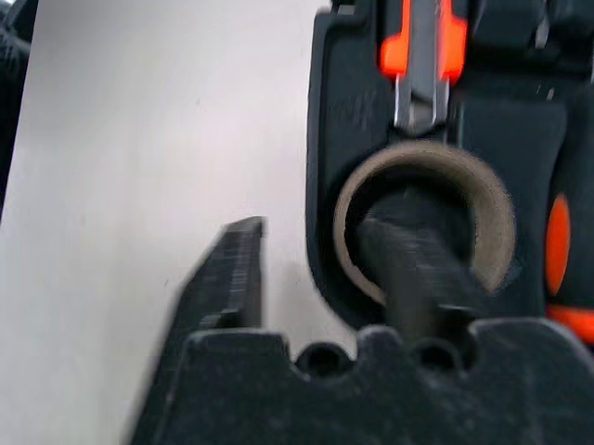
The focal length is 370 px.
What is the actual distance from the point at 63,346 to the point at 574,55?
20.7 cm

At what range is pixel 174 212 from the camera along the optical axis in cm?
14.0

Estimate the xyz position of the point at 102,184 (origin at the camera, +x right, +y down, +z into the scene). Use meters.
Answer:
(-0.075, -0.014, 0.144)

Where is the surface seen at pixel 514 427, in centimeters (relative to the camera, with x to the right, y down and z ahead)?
(2.8, 2.7, 4.6)

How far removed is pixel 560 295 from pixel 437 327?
66 mm

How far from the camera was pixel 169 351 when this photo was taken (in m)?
0.067

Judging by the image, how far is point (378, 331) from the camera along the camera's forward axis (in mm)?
62

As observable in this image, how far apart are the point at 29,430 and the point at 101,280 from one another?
59 millimetres

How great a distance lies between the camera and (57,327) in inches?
5.38

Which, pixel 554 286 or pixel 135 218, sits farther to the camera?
pixel 135 218

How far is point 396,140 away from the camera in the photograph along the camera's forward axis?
119 mm

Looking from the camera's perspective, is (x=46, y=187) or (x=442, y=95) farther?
(x=46, y=187)

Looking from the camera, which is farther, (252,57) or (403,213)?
(252,57)

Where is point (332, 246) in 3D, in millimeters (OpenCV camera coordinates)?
(12, 8, 113)

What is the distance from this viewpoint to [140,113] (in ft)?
0.482

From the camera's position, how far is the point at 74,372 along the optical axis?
13.4 centimetres

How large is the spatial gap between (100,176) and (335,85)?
0.319ft

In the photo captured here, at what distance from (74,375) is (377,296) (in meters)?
0.114

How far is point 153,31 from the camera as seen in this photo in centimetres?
15.2

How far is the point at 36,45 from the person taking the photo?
0.155 meters

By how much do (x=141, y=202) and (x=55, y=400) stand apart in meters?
0.080
